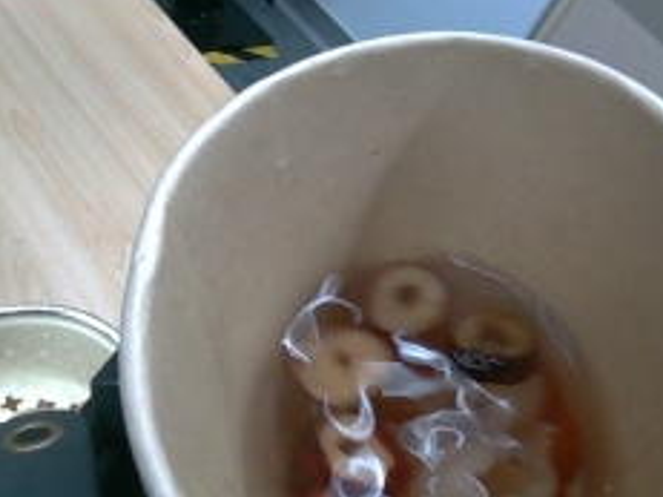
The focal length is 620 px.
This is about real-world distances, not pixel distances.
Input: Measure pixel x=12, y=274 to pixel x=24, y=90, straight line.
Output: About 6.8 inches.
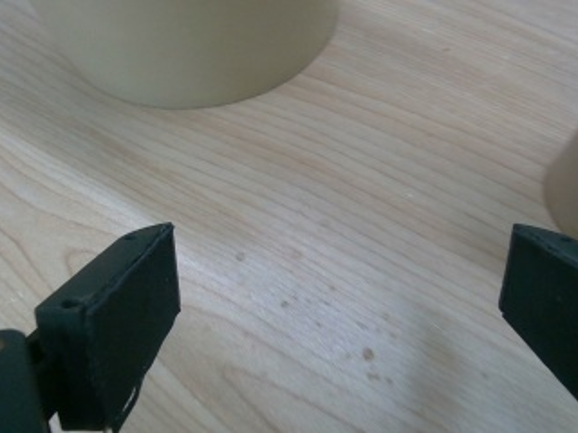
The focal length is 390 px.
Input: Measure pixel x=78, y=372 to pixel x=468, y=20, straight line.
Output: About 8.7 inches.
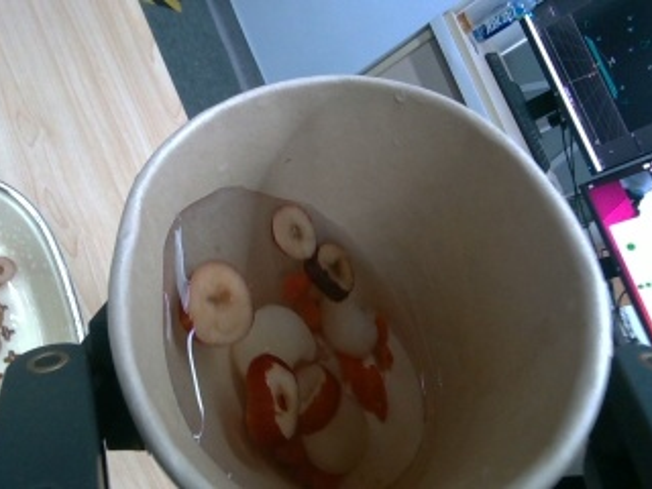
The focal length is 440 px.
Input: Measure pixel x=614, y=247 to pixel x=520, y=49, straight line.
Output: About 30.8 inches.
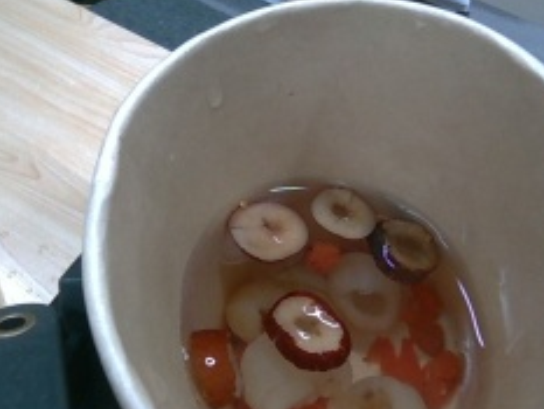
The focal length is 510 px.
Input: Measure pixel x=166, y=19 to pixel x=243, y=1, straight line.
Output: About 10.2 inches.
